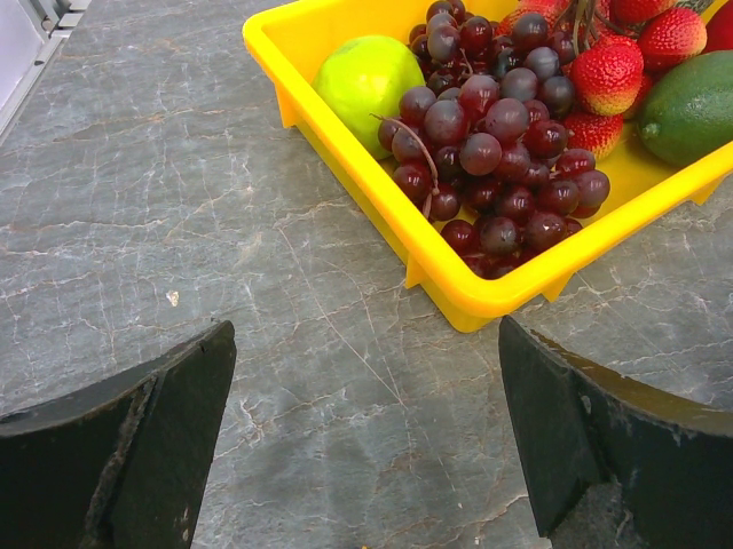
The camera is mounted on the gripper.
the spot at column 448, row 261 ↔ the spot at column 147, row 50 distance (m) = 0.34
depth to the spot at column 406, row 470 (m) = 0.20
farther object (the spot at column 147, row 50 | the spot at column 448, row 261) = spot at column 147, row 50
